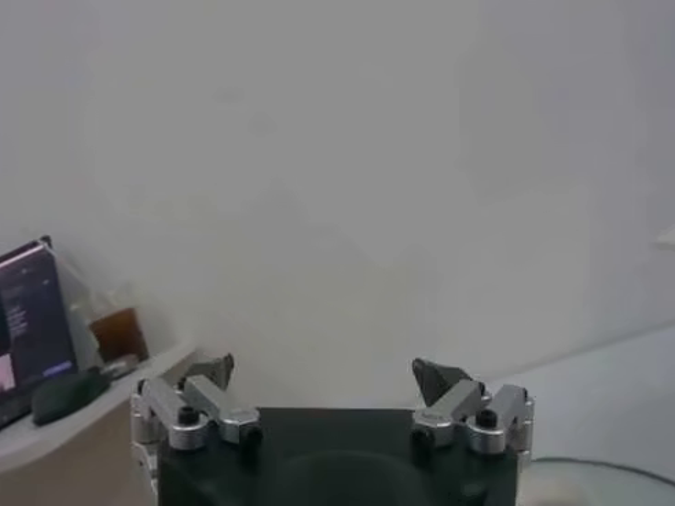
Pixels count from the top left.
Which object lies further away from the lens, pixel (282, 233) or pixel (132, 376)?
Pixel (282, 233) is the more distant one.
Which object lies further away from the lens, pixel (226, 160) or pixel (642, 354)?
Pixel (226, 160) is the more distant one.
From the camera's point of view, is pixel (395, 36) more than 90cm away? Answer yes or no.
No
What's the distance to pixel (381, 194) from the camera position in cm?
Somewhere near 64.8cm.
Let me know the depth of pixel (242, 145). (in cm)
I'd estimate 67.0cm.
